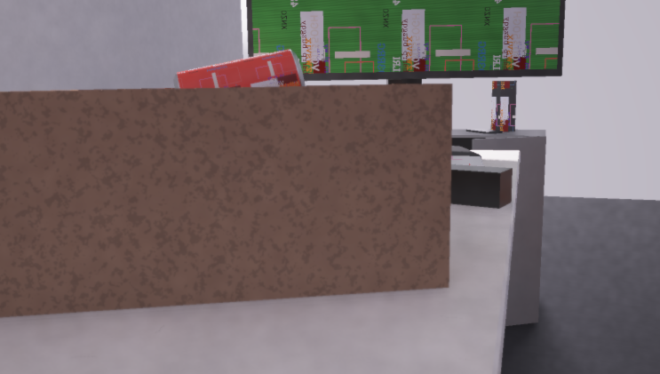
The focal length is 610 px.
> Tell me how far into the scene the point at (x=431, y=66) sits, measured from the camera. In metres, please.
Depth: 0.986 meters.
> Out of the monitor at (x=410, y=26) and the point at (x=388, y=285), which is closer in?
Closer: the point at (x=388, y=285)
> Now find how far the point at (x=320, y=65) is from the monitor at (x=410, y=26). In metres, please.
Roughly 0.157 meters in a straight line.
